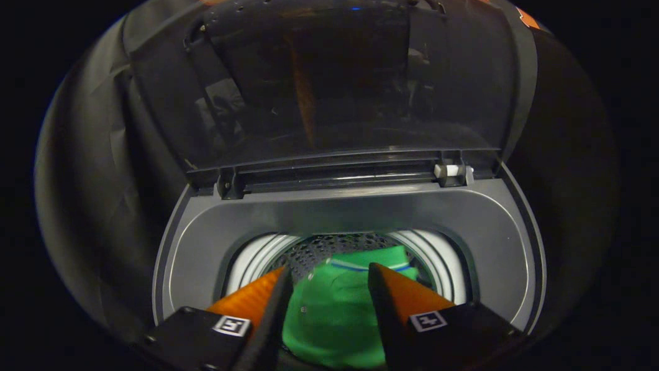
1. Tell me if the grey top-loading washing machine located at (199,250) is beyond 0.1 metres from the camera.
yep
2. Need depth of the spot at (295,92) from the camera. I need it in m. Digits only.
0.175
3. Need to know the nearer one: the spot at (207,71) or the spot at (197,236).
spot at (207,71)
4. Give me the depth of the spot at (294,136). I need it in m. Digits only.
0.214
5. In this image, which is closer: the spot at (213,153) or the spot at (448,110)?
spot at (448,110)
